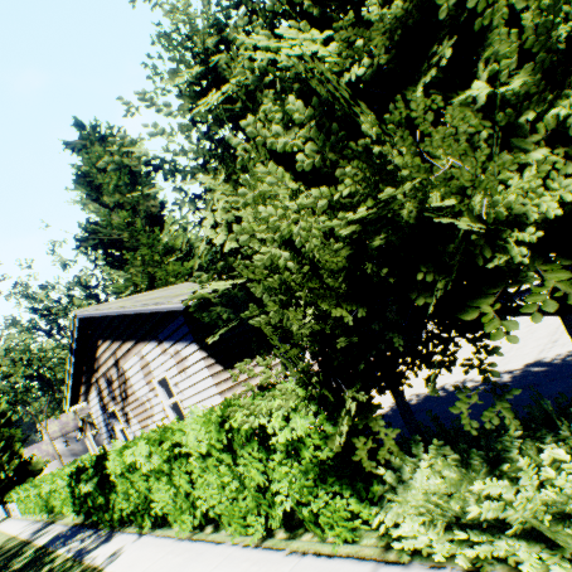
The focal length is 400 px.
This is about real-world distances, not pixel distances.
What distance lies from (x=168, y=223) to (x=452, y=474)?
22268 millimetres

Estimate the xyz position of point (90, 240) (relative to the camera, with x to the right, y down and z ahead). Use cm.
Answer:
(-1126, -255, 2418)

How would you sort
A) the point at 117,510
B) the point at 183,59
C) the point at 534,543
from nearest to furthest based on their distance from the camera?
the point at 534,543 < the point at 183,59 < the point at 117,510

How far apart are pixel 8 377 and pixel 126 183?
74683 millimetres

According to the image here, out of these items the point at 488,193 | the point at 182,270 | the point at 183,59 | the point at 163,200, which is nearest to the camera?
the point at 488,193

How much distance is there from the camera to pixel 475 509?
3.15 meters

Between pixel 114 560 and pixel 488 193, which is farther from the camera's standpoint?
pixel 114 560

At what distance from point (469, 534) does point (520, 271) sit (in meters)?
2.65

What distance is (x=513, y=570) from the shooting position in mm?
3150

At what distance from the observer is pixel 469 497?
128 inches

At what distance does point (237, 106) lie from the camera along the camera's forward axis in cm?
447

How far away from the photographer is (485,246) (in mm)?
2491

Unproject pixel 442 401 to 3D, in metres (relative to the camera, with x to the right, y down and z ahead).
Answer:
(3.64, 2.68, 8.97)

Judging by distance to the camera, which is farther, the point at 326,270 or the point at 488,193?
the point at 326,270

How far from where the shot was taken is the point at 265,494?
6.06 meters

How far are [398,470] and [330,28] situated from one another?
14.2ft

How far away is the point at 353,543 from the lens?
16.2 feet

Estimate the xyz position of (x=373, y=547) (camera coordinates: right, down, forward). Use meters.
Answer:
(1.03, 3.07, 4.45)

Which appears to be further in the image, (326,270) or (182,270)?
(182,270)

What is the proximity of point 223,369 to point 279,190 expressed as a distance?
674 centimetres

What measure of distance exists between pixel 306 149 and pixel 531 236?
1.50 metres

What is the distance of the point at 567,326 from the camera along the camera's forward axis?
3.14 m

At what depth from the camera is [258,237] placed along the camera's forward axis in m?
4.38
